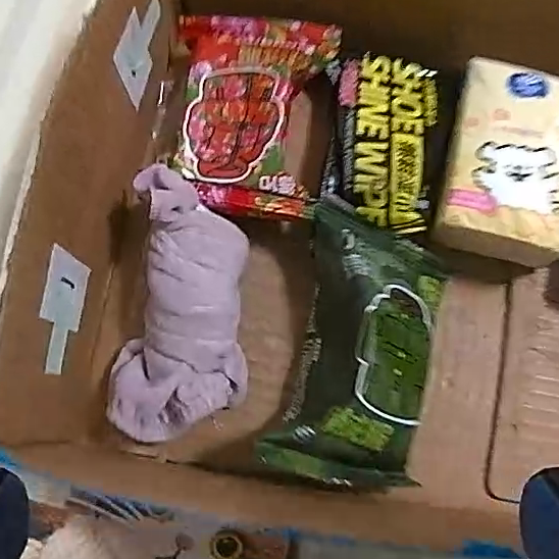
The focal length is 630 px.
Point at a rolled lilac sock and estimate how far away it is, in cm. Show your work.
Location: (187, 312)
Edge pixels: (170, 440), (201, 201)
Size in pixels = √((201 - 170)² + (440 - 201)²) = 241 px
Actual size ≈ 10.4 cm
Depth = focal length · actual size / size in pixels = 630 · 10.4 / 241 = 27.2 cm
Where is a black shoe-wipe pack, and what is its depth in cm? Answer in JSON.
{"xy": [385, 138], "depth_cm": 29.3}
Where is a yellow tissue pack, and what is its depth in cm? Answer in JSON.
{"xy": [516, 160], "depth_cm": 27.5}
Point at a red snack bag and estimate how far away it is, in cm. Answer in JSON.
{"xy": [247, 114], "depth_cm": 28.8}
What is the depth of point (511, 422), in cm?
29.4
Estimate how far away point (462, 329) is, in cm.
30.6
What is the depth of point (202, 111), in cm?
29.2
